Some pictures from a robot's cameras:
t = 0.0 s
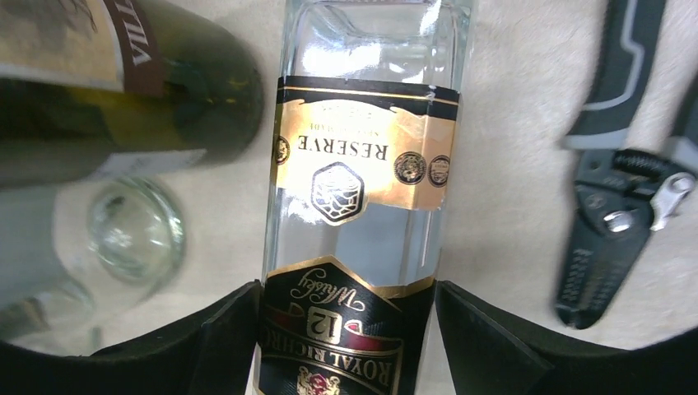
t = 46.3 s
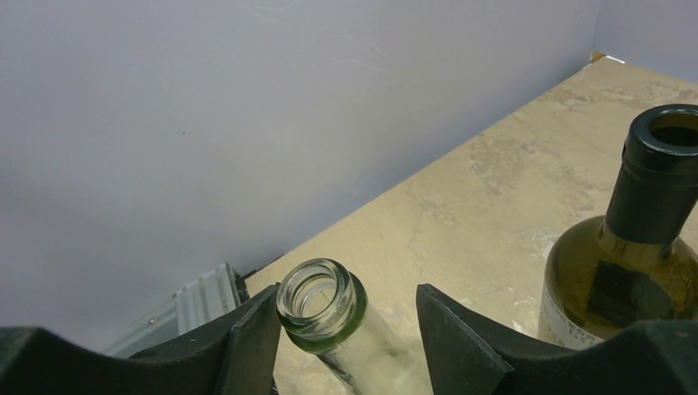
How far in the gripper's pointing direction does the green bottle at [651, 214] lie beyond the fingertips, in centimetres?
1.9 centimetres.

